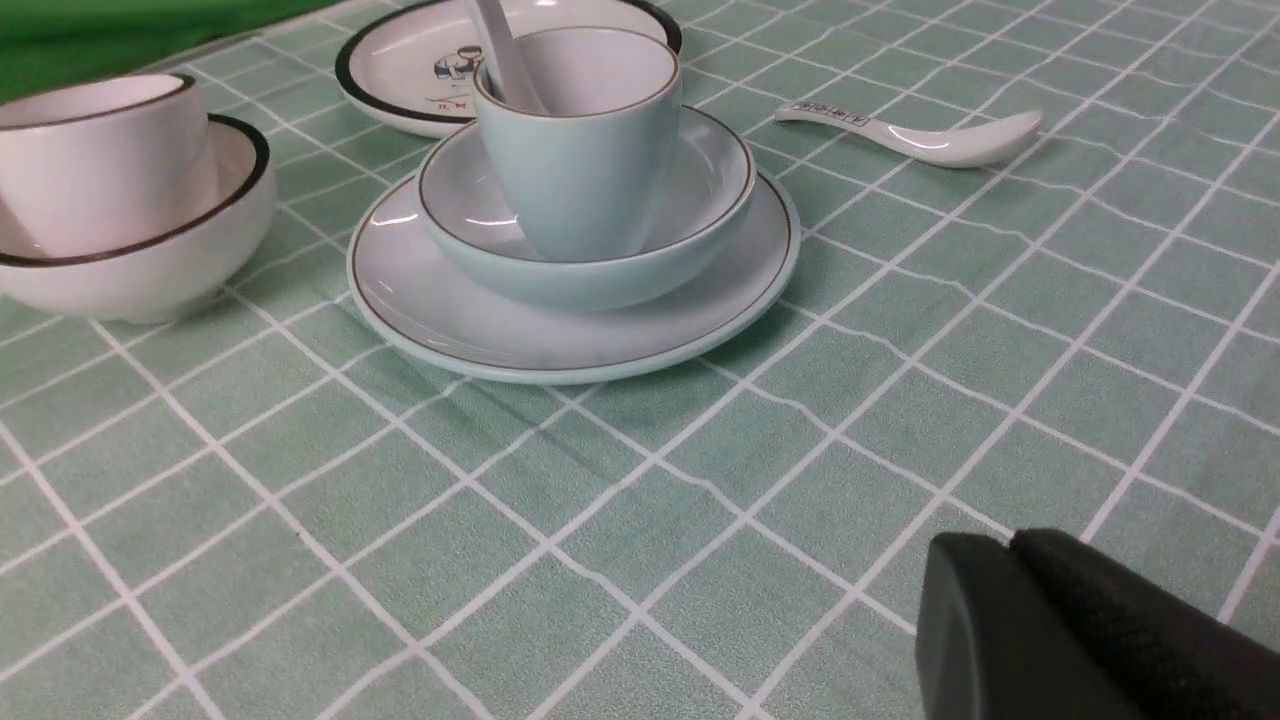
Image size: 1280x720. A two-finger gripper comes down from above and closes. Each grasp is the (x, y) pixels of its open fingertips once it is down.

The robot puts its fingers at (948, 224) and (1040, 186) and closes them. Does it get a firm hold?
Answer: No

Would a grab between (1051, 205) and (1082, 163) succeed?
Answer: No

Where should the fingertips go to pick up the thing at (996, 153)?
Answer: [[869, 175], [919, 118]]

